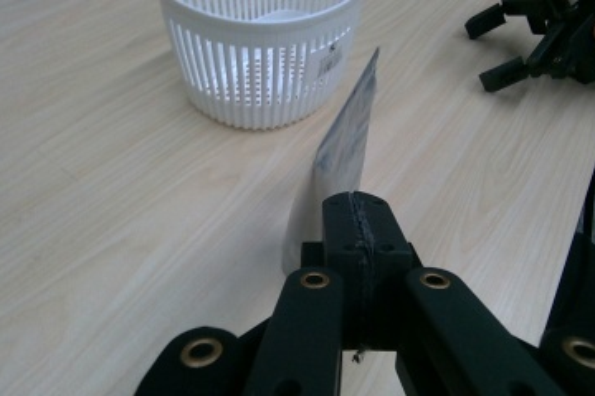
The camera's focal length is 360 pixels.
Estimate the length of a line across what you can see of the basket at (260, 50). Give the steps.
True size ≈ 12.7 cm
Edge pixels: (179, 64), (344, 64)
Size in pixels = 344 - 179 = 165 px
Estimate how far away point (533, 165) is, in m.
0.319
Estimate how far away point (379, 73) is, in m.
0.365
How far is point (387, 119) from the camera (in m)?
0.329
